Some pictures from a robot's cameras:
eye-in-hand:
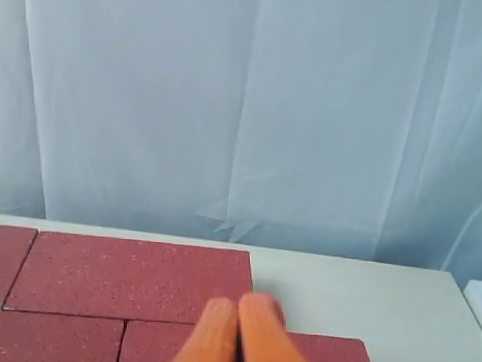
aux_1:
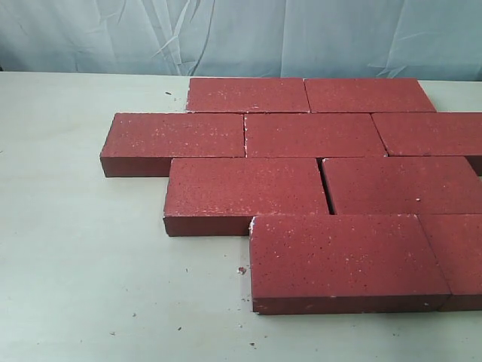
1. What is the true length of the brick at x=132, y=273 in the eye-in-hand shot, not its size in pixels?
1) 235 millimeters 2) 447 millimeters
1
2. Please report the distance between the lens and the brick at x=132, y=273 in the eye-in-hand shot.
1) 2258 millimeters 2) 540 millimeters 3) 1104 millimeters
2
